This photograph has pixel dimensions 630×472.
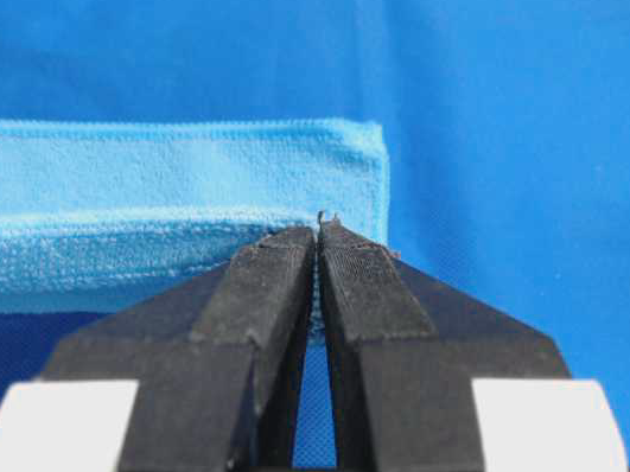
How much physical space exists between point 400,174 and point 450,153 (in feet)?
0.064

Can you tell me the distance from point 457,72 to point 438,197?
0.159ft

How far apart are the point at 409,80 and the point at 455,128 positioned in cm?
2.3

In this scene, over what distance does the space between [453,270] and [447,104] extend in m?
0.060

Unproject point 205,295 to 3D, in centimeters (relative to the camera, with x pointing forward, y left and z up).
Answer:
(9.9, 1.4, -0.8)

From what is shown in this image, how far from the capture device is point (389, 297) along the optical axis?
3.98 inches

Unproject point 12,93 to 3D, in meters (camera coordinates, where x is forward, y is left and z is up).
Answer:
(0.240, 0.097, 0.046)

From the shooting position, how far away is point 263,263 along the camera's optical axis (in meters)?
0.117

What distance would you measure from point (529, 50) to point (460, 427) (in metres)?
0.212

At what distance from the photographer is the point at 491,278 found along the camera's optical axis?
22.3 cm

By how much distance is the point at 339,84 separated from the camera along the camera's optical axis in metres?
0.246

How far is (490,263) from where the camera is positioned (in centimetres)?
22.5

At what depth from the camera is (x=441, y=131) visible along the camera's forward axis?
245mm

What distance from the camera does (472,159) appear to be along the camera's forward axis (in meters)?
0.240

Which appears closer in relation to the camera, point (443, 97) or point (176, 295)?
point (176, 295)

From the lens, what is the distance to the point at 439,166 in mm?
239

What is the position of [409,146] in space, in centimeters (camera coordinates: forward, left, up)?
(24.2, -3.0, 2.9)

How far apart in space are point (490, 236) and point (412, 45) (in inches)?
2.92

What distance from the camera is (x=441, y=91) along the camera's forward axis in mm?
251
